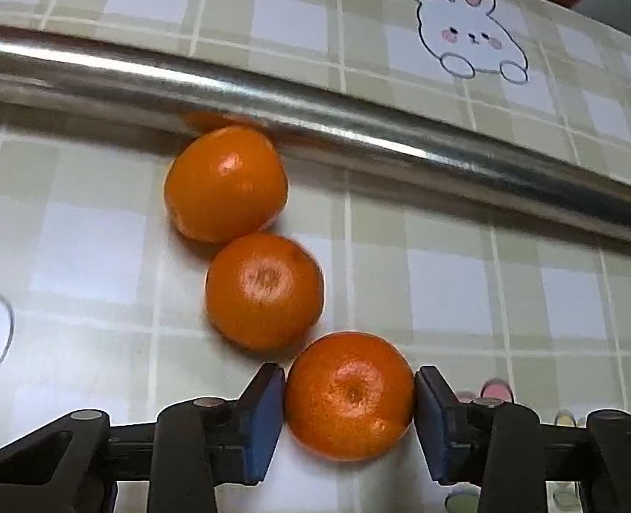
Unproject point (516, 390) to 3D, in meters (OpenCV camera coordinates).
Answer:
(0.077, 0.052, 0.199)

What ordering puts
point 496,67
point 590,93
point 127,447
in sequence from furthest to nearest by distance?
point 590,93, point 496,67, point 127,447

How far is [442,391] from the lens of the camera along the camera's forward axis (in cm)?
12.7

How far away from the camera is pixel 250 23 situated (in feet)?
0.749

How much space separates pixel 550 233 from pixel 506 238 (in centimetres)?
2.7

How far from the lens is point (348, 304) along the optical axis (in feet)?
0.624

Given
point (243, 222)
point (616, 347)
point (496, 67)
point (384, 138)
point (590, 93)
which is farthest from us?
point (590, 93)

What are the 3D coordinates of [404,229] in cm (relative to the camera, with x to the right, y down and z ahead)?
(3.4, -1.0, 20.9)

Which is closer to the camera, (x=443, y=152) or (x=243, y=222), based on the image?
(x=243, y=222)

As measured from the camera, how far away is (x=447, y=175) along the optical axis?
20.2cm

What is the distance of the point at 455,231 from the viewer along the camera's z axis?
0.713 feet

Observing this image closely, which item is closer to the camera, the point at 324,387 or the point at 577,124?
the point at 324,387

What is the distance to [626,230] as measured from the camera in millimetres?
231

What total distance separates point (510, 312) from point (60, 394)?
0.167 m

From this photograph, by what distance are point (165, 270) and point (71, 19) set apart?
0.118m

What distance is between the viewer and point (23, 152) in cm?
17.0

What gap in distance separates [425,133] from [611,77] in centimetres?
21.0

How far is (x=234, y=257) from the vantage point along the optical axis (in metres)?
0.159

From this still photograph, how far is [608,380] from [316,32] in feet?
0.671

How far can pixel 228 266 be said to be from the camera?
15.8 centimetres

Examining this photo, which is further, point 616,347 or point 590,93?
point 590,93

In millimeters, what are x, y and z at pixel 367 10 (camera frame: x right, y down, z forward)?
(25, -123, 258)

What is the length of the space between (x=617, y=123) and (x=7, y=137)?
0.322 meters
